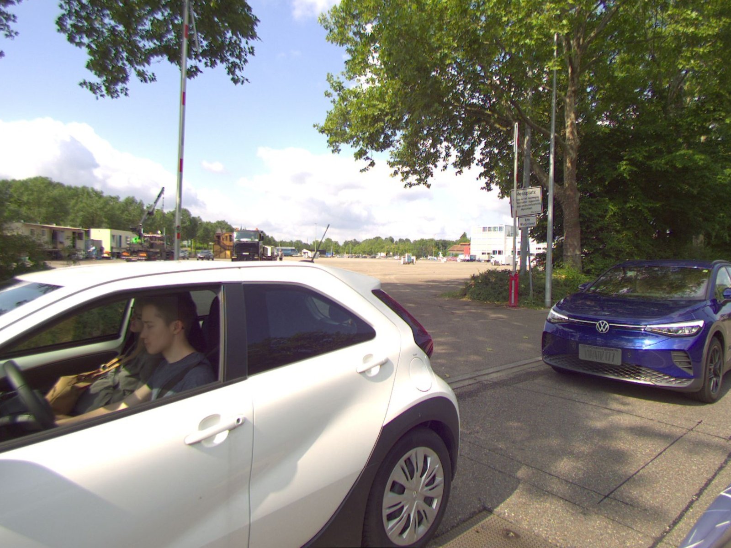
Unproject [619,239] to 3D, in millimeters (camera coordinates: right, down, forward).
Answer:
(10334, -1362, 18313)

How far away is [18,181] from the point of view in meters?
50.7

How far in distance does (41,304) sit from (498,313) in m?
11.0

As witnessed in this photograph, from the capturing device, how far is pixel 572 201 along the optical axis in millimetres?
16845

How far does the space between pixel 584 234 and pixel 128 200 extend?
7543 cm

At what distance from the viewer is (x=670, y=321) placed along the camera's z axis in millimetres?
4823

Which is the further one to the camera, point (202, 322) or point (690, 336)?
point (690, 336)

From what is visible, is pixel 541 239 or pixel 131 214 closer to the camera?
pixel 541 239

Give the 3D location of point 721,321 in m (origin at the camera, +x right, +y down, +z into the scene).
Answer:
(4.13, 0.53, 5.20)

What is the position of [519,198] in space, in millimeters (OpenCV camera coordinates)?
(4561, -2133, 13327)

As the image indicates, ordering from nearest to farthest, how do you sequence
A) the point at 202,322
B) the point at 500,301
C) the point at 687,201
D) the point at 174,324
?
the point at 174,324
the point at 202,322
the point at 500,301
the point at 687,201

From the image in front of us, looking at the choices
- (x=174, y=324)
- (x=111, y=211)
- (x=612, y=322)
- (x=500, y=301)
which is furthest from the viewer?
(x=111, y=211)

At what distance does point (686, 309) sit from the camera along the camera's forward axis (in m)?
4.87

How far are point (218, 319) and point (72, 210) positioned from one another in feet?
228

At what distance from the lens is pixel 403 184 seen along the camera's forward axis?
2256 cm

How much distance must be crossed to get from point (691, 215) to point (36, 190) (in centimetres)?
6090

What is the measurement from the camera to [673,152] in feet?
53.6

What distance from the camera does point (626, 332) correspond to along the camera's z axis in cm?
505

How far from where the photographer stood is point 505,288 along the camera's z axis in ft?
46.8

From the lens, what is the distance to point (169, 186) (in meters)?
6.92

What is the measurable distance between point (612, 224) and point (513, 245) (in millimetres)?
6440

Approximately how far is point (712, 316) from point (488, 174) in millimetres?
17444

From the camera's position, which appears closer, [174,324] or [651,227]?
[174,324]
